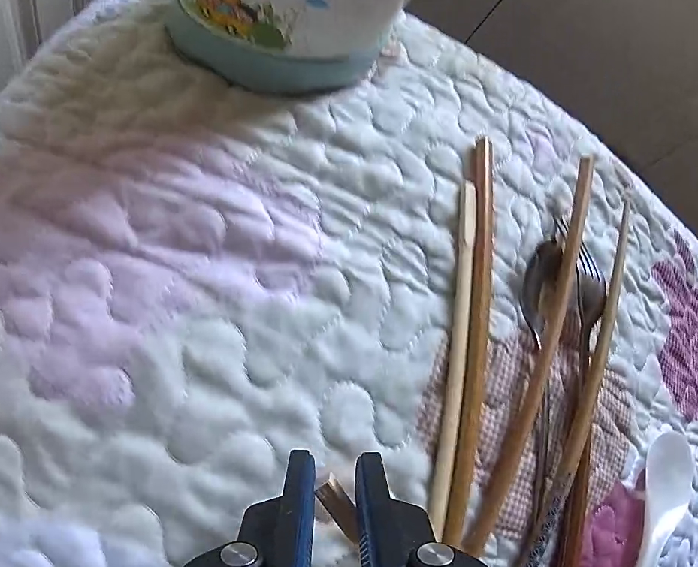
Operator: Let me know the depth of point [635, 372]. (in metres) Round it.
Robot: ~0.22 m.
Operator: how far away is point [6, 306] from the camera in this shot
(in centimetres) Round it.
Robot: ~12 cm.
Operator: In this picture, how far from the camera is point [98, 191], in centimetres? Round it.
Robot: ~15 cm.
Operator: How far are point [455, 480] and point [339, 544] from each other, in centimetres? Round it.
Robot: ~5 cm.
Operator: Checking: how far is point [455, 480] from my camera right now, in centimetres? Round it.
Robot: ~16 cm.
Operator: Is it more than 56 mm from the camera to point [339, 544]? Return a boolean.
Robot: True
